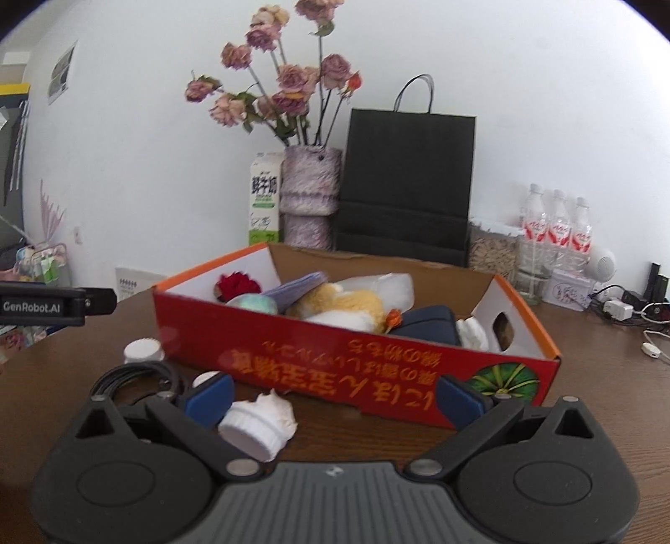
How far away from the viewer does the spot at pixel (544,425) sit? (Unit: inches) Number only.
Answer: 2.5
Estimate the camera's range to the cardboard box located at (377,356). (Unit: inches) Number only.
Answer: 7.8
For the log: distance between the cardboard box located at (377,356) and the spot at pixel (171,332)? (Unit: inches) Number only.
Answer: 7.1
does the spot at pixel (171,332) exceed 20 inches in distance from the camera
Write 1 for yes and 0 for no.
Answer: 0
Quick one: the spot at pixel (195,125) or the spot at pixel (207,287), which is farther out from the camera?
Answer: spot at pixel (195,125)
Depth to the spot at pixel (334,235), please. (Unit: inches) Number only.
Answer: 27.4
